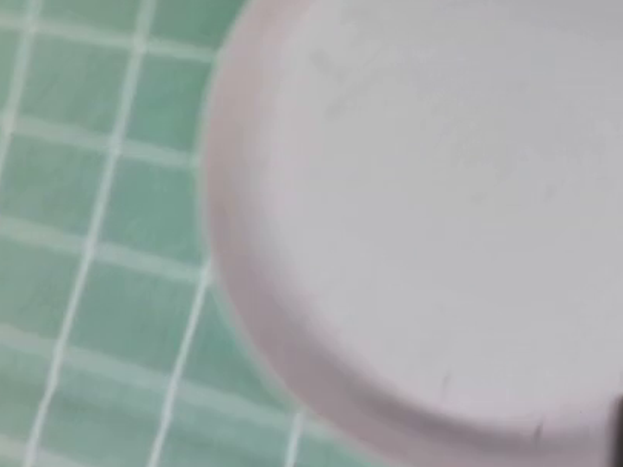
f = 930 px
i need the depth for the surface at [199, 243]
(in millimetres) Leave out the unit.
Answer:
347
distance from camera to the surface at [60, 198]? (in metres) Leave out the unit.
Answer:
0.372
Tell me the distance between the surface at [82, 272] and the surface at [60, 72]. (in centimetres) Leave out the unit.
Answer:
8.1
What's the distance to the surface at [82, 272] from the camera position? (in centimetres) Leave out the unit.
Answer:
36.4
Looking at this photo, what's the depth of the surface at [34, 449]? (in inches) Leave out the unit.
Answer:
14.3
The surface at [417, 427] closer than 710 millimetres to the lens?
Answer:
Yes.
